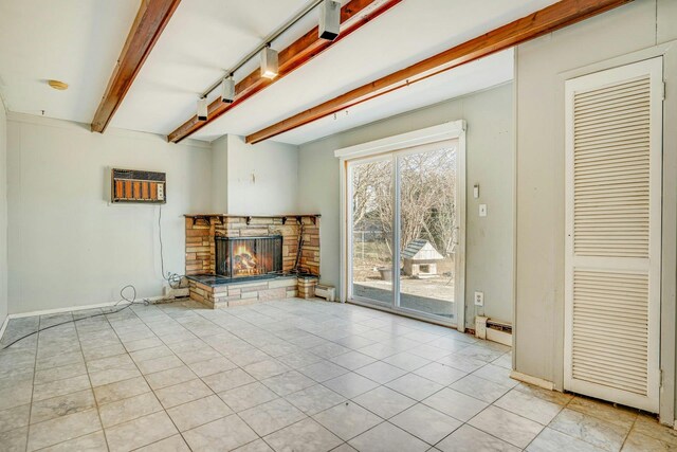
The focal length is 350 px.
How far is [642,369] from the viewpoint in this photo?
2154 mm

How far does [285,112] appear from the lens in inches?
174

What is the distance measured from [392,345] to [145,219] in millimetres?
4127

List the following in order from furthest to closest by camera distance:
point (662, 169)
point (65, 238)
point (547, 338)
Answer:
point (65, 238) > point (547, 338) > point (662, 169)

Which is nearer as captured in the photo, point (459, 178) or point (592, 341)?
point (592, 341)

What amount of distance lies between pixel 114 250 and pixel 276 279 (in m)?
2.35

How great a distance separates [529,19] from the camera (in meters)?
2.38

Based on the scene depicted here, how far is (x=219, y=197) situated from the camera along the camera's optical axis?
5664 mm

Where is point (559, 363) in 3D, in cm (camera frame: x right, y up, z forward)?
(155, -97, 248)

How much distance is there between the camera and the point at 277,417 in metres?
2.16

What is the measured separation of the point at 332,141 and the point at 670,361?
14.8 feet

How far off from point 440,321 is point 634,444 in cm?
221

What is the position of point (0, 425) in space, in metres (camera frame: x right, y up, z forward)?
(-2.00, -1.17, 2.08)

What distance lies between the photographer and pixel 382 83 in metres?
3.39

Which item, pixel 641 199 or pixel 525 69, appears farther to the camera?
pixel 525 69

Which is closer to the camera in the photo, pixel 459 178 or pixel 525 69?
pixel 525 69

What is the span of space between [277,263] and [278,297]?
26.1 inches

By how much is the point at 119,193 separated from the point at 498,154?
4.95 meters

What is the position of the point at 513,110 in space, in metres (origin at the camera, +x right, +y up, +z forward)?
(1.34, 0.88, 2.70)

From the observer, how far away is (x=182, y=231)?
564 centimetres

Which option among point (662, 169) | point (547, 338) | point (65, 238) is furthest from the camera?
point (65, 238)

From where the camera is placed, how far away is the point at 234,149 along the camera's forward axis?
5480mm

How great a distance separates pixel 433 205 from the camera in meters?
4.24
